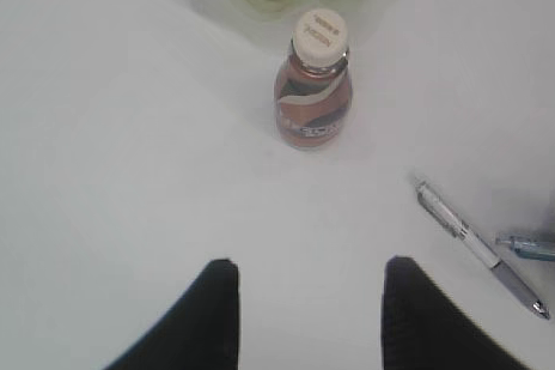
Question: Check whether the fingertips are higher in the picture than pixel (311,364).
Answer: yes

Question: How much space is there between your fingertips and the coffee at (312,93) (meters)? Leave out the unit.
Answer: 0.270

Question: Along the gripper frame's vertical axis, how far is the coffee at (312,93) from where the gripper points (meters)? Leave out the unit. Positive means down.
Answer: 0.033

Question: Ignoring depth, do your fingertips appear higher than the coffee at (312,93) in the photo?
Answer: no

